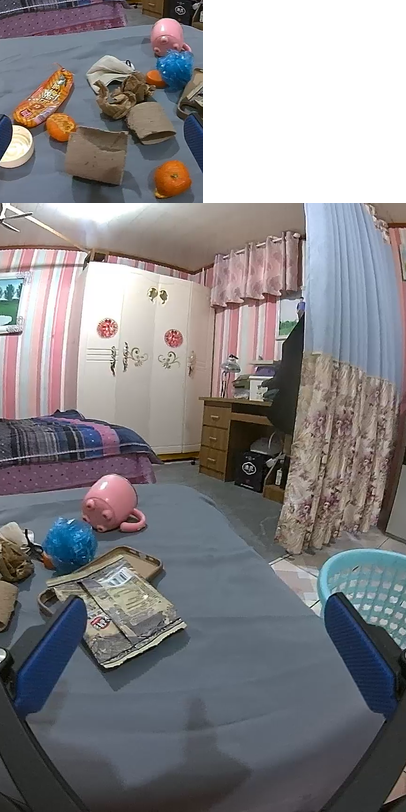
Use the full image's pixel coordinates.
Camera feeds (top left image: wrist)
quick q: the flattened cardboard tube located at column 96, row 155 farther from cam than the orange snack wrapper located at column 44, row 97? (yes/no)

no

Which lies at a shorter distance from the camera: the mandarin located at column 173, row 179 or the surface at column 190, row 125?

surface at column 190, row 125

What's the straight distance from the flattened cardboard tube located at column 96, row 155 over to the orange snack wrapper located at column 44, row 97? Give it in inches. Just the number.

6.7

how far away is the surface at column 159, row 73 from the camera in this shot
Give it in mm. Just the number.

371

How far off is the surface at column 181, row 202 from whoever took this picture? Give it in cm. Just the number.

19.3

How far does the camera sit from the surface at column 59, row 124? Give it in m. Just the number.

0.262

